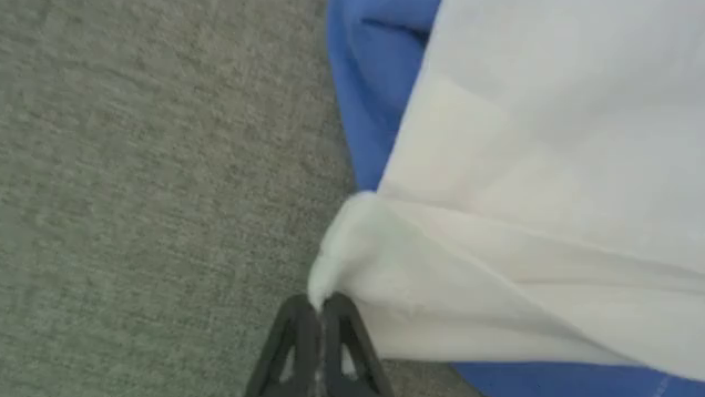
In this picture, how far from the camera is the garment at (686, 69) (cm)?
About 12.4 cm.
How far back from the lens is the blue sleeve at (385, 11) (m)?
0.104 m.
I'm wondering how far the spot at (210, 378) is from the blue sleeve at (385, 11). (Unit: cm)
That's roughly 7.7 cm.
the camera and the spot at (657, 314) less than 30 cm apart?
yes
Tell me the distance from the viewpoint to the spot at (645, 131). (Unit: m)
Estimated at 0.122 m.
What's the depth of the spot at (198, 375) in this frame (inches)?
Maybe 4.0 in.
